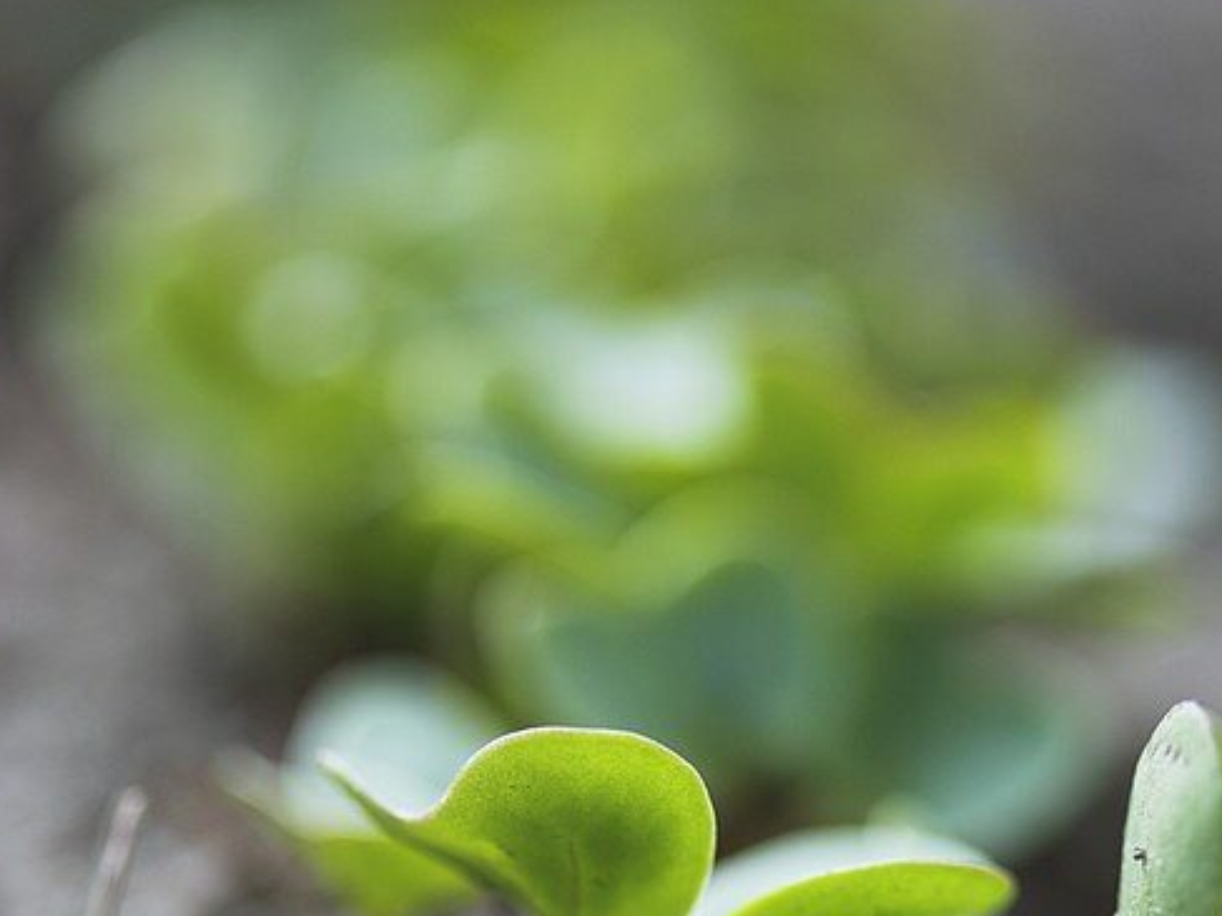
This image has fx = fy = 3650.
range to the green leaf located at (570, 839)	162 mm
